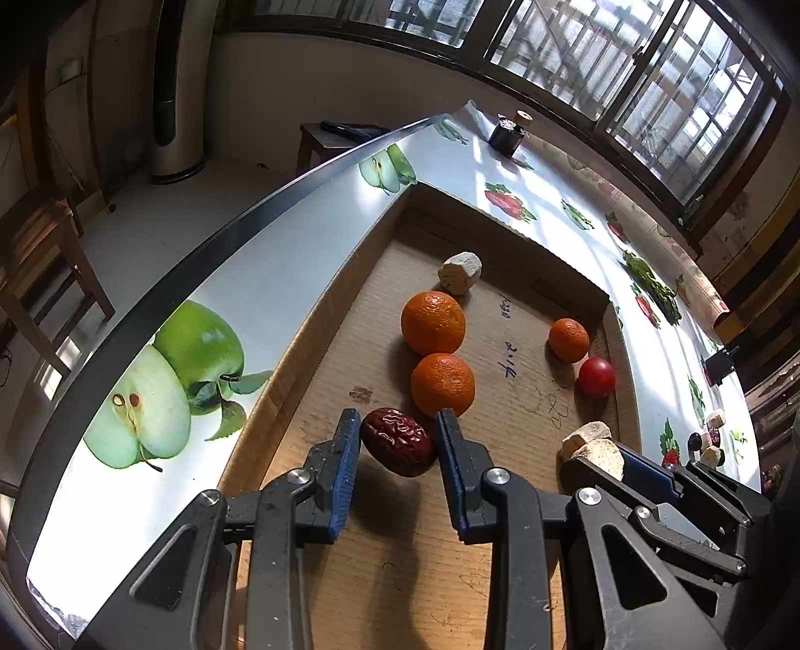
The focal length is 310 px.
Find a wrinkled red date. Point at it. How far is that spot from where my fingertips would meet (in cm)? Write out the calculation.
Where the fingertips would meet: at (398, 417), depth ~ 13.1 cm
Wrinkled red date: at (395, 441), depth ~ 11.1 cm
Ahead = object depth - fingertip depth = 11.1 - 13.1 = -2.0 cm
Right of the fingertips ~ -0.1 cm
Down from the fingertips ~ 0.4 cm
Distance = sqrt(ahead**2 + right**2 + down**2) = sqrt((-2.0)**2 + (-0.1)**2 + 0.4**2) = 2.0 cm
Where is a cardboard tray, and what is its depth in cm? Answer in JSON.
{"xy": [398, 581], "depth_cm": 10.3}
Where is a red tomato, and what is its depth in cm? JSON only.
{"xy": [595, 378], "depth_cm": 18.6}
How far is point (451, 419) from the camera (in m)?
0.111
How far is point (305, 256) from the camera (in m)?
0.170
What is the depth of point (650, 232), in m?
0.502
